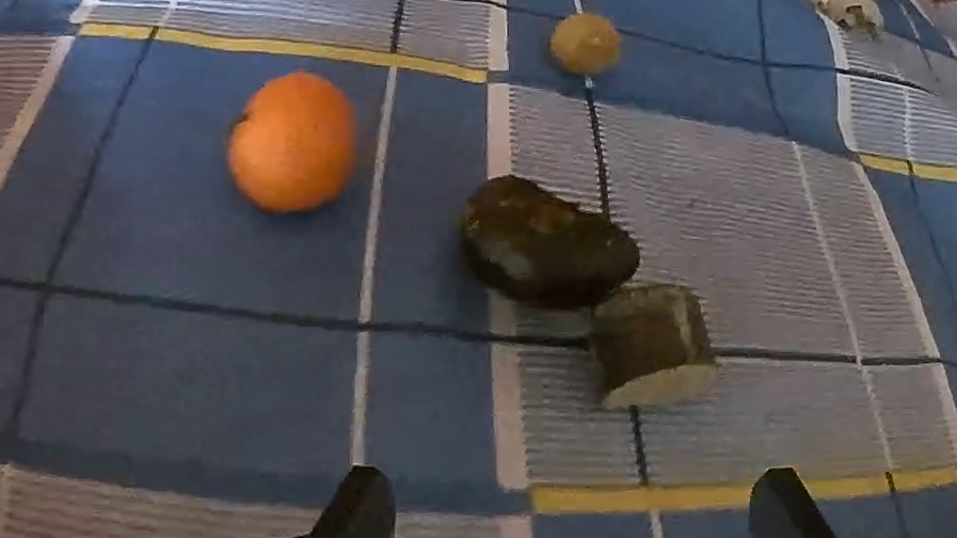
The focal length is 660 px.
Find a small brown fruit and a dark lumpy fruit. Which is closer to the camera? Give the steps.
Small brown fruit: pixel (584, 42), depth ~ 23.8 cm
Dark lumpy fruit: pixel (548, 242), depth ~ 17.2 cm
Comparison: 17.2 < 23.8
Answer: dark lumpy fruit
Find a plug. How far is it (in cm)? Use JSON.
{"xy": [852, 13], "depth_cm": 34.0}
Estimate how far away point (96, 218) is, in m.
0.156
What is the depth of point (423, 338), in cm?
17.6
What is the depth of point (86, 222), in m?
0.154
